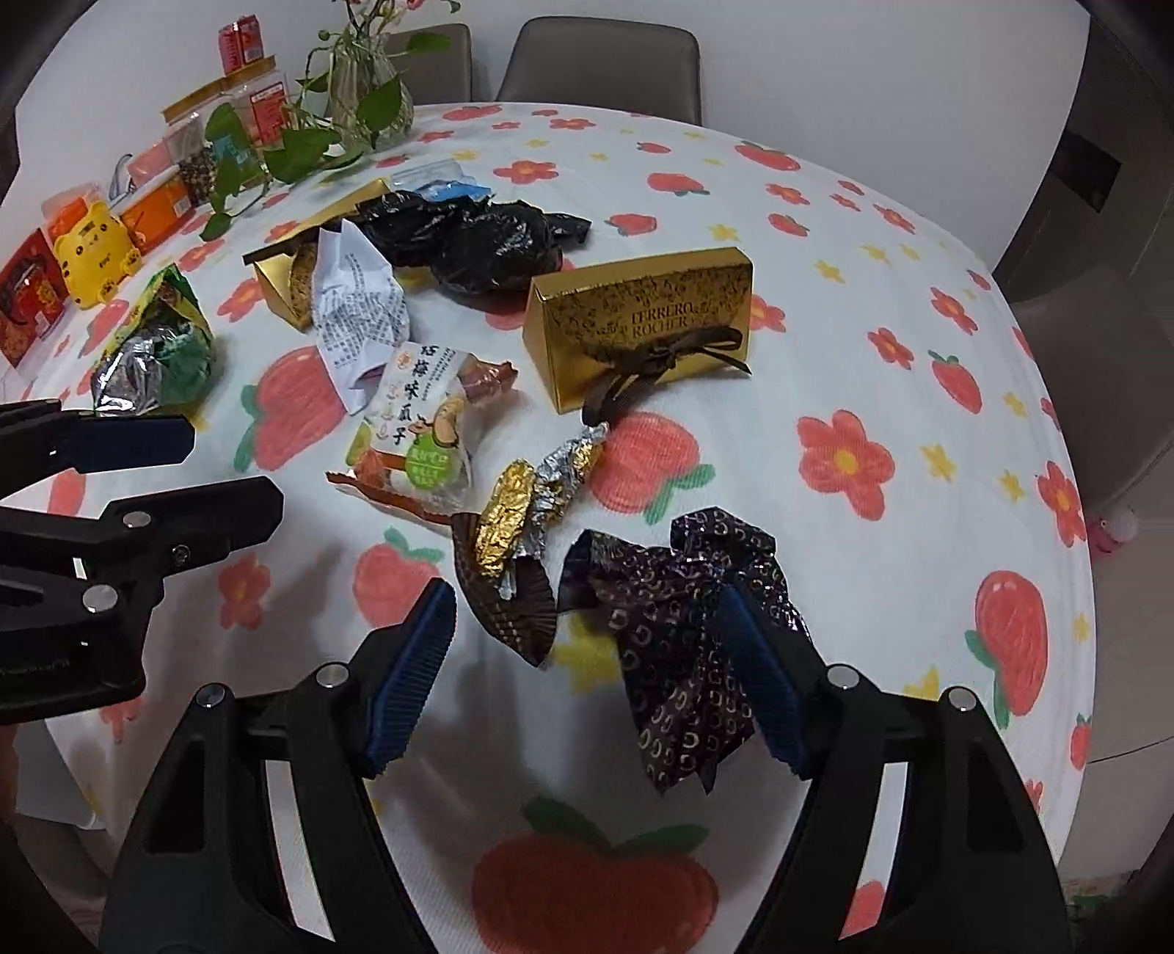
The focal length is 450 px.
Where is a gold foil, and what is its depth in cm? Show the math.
Position in the image: (503, 518)
Edges: (482, 573), (524, 460)
Size in pixels = √((524 − 482)² + (573 − 460)²) = 121 px
True size ≈ 3.8 cm
Depth = focal length × true size ÷ size in pixels = 450 × 3.8 ÷ 121 = 14.1 cm
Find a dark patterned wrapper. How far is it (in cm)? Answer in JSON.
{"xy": [658, 594], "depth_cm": 11.7}
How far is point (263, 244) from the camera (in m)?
0.271
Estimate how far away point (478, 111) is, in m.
0.445
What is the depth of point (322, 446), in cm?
17.2
